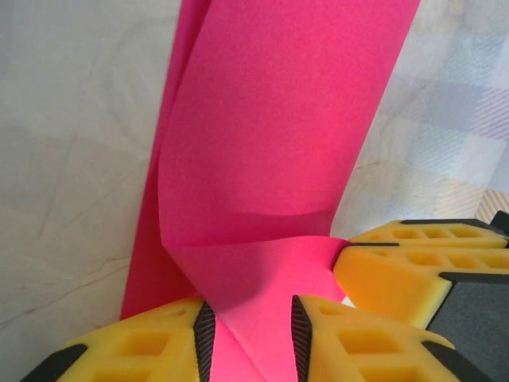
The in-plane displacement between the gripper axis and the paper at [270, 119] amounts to one centimetre right and five centimetres up.
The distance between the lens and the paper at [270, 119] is nine centimetres.
